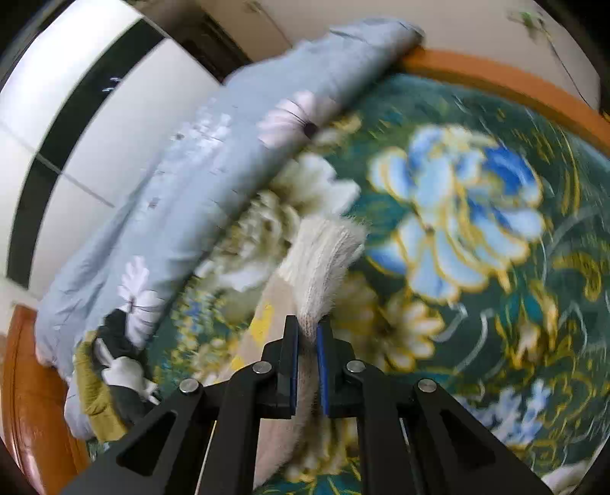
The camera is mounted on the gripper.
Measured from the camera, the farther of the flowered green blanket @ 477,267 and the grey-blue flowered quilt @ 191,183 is the grey-blue flowered quilt.
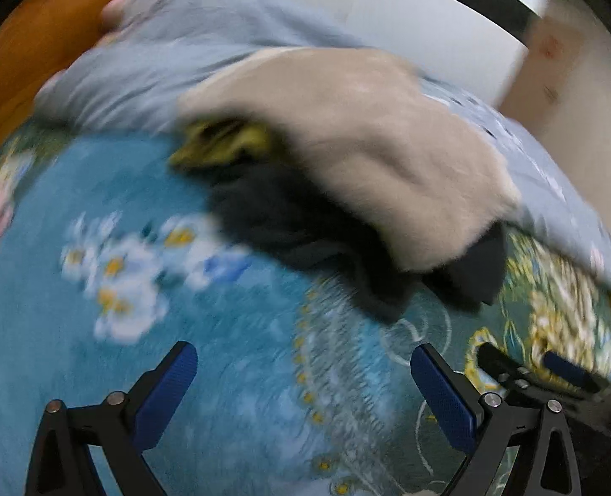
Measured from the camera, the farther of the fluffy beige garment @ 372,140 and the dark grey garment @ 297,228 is the dark grey garment.
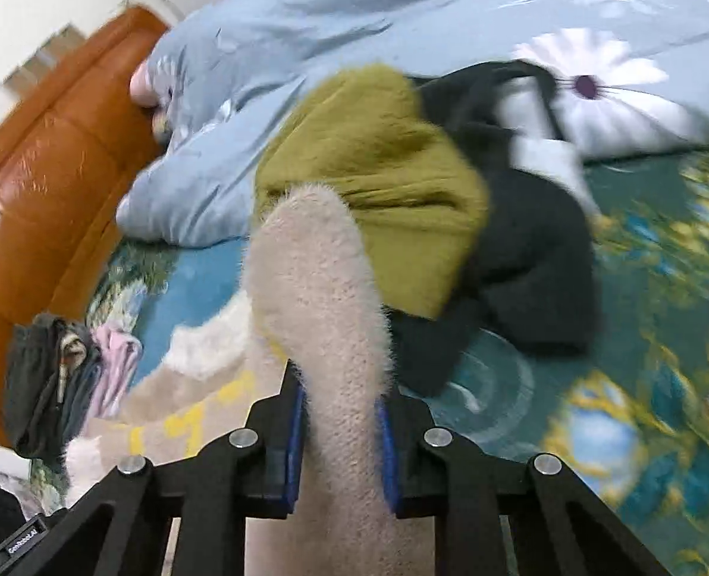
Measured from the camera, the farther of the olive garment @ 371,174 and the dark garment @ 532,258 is the olive garment.
